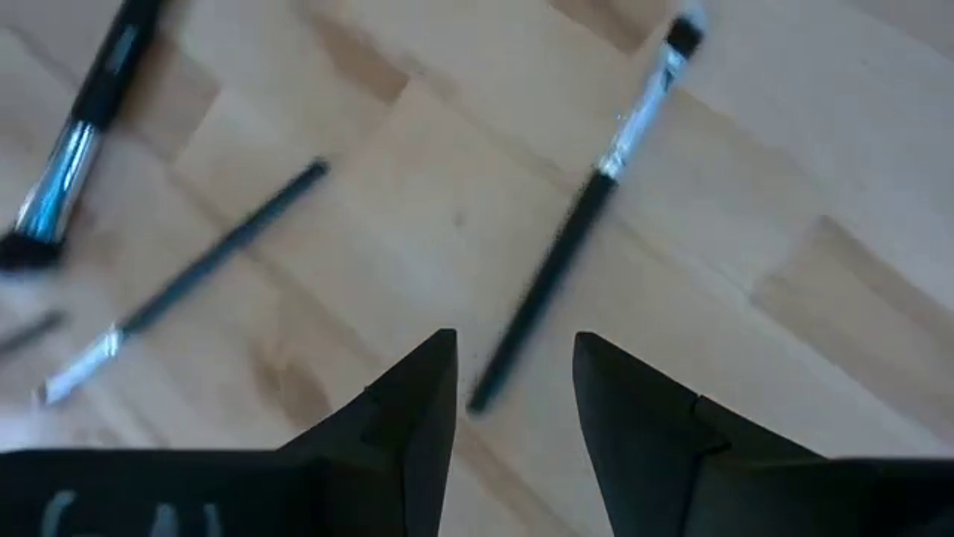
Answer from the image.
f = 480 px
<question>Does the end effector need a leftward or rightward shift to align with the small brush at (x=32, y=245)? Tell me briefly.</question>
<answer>The small brush at (x=32, y=245)? left.</answer>
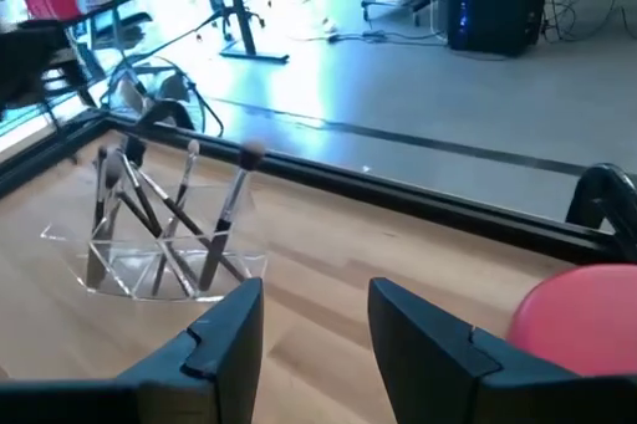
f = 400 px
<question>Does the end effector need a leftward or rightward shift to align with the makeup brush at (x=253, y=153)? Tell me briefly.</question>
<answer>The makeup brush at (x=253, y=153)? left.</answer>
